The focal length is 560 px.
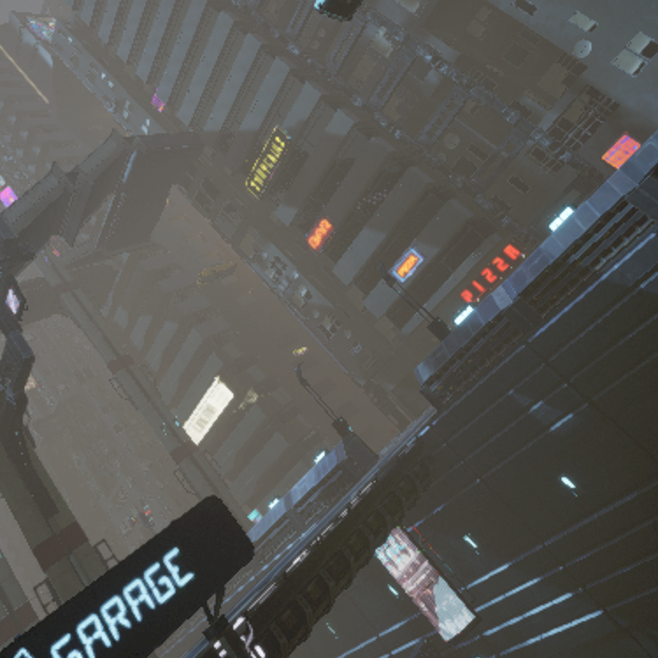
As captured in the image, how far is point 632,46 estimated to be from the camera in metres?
28.6

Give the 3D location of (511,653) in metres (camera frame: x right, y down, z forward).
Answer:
(7.55, 13.76, 28.43)

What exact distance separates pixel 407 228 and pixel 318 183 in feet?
22.6

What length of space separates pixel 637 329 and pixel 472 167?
16.7 metres

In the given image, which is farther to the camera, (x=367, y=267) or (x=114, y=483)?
(x=114, y=483)

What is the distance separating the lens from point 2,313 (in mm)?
23592

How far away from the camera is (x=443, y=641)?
99.9ft

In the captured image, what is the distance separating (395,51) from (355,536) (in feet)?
91.8

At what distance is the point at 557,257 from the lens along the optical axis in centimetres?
2199

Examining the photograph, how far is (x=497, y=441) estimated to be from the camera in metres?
25.3

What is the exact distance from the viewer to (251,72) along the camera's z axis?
3711cm

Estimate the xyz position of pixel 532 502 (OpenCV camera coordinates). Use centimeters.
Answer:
(791, 672, 2560)

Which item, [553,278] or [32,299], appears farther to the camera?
[32,299]

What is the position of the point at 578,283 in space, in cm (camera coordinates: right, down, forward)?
(875, -185, 2189)

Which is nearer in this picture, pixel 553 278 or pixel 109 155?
pixel 553 278

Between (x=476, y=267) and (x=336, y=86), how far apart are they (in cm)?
1423

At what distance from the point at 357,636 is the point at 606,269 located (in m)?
24.2

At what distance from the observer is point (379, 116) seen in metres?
34.1

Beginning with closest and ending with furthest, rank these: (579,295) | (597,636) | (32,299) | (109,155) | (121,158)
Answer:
(579,295), (597,636), (109,155), (121,158), (32,299)

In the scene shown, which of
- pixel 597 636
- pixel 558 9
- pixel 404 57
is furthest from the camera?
pixel 404 57

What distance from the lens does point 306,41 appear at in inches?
1467

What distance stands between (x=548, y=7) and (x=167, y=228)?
41.3 m

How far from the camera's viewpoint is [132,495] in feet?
236
